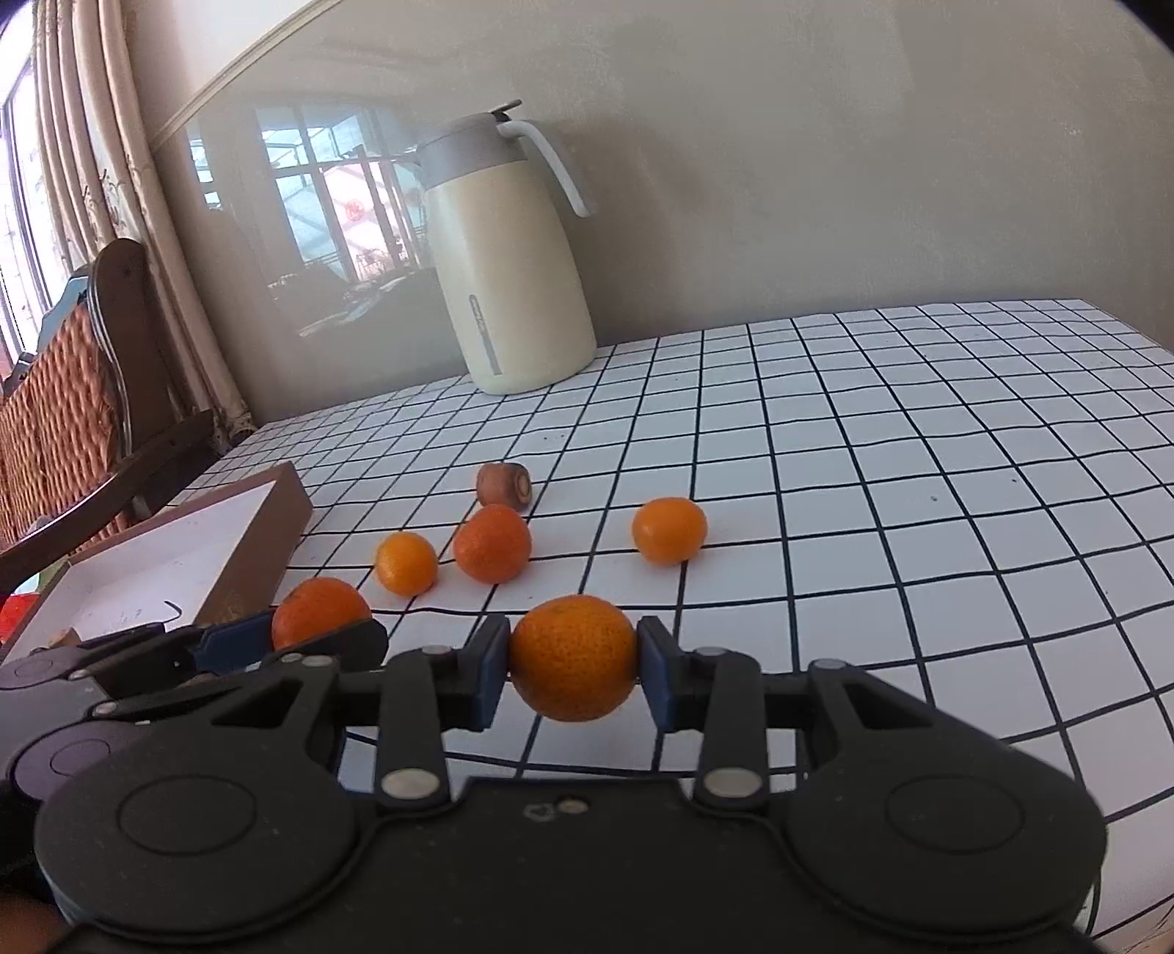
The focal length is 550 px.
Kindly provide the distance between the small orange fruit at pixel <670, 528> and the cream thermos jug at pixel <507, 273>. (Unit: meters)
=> 0.322 m
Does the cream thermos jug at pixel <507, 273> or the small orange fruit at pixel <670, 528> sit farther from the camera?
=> The cream thermos jug is more distant.
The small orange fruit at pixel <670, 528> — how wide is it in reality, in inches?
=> Maybe 1.3 in.
